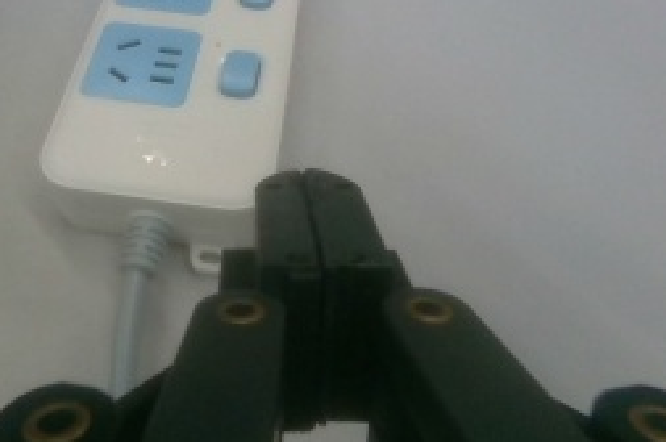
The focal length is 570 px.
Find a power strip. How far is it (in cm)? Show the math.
Position in the image: (175, 61)
Opposite edges: (94, 26), (286, 90)
Size in pixels = sqrt((286 - 94)**2 + (90 - 26)**2) = 202 px
Real size ~ 7.2 cm
Distance from the camera = focal length * real size / size in pixels = 570 * 7.2 / 202 = 20.3 cm
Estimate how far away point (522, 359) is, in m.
0.173
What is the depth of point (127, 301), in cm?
16.1
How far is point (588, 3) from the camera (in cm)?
26.0
